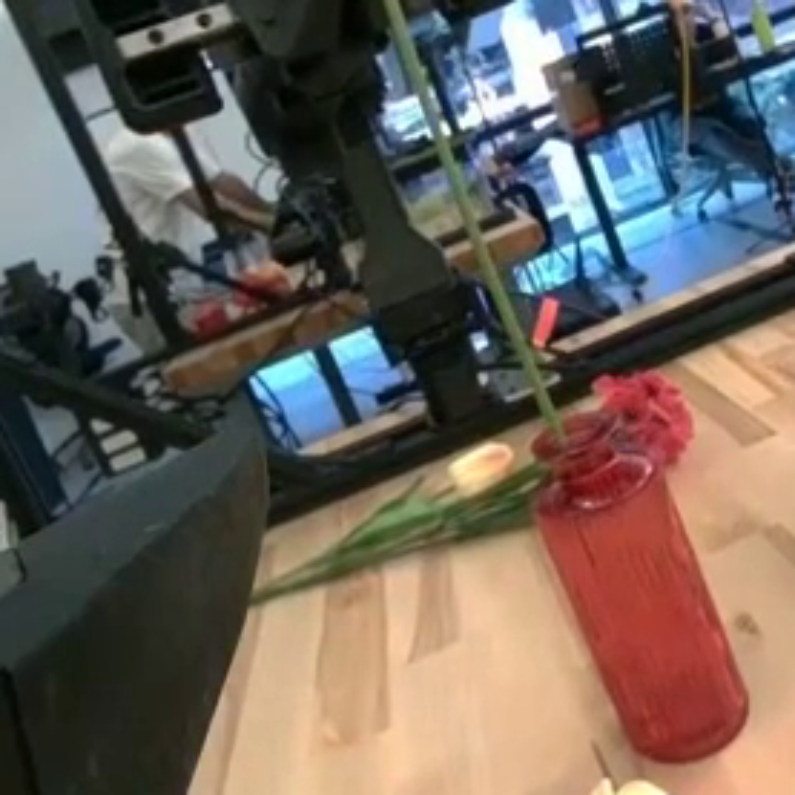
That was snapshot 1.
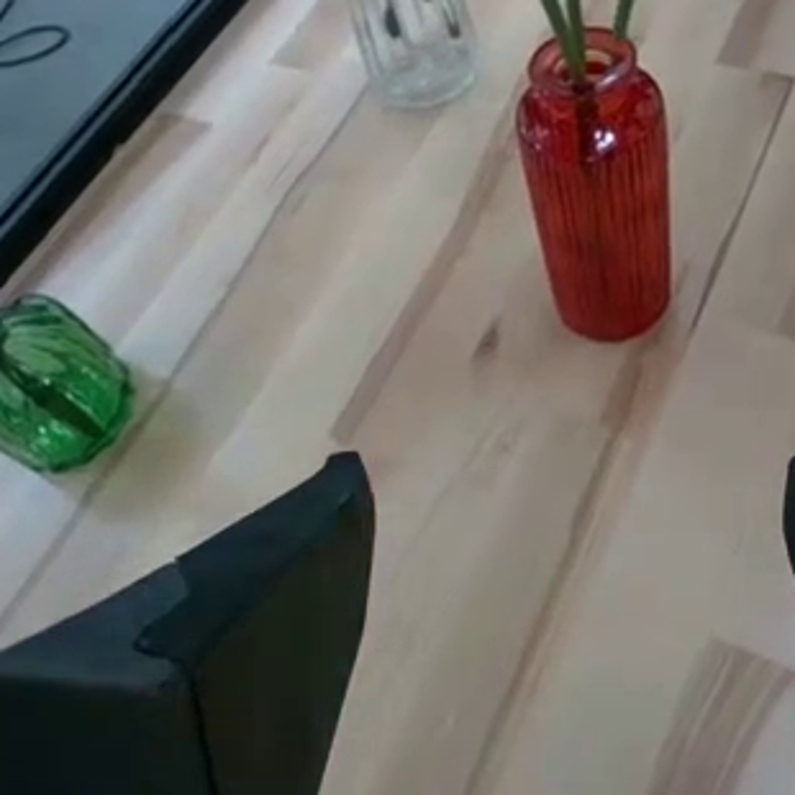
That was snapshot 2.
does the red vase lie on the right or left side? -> right
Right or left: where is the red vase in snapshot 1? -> right
